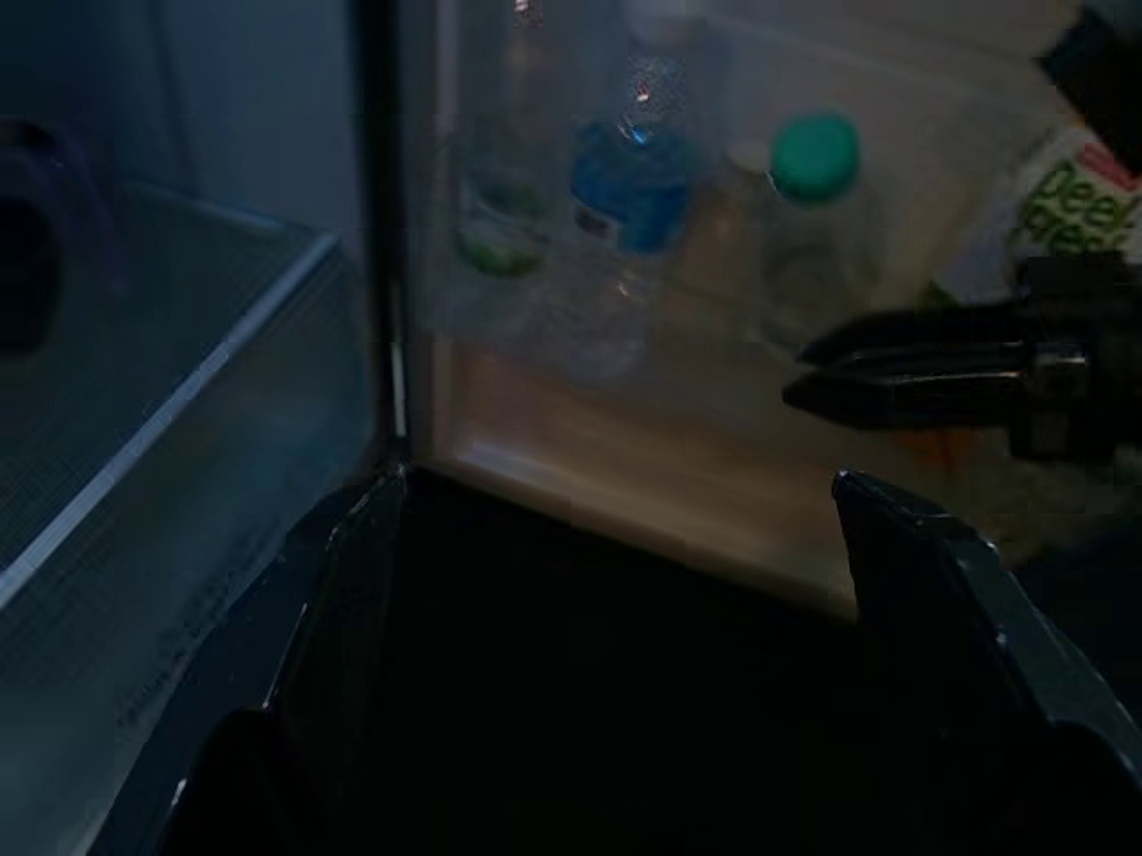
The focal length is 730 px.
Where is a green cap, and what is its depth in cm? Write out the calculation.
Position in the image: (814, 164)
Edge pixels: (773, 158), (859, 158)
Span in pixels = 859 - 773 = 86 px
True span ≈ 3.0 cm
Distance = focal length × true span / span in pixels = 730 × 3.0 / 86 = 25.5 cm
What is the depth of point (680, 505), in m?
0.64
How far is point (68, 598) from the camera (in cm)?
36.2
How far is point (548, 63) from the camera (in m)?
0.33
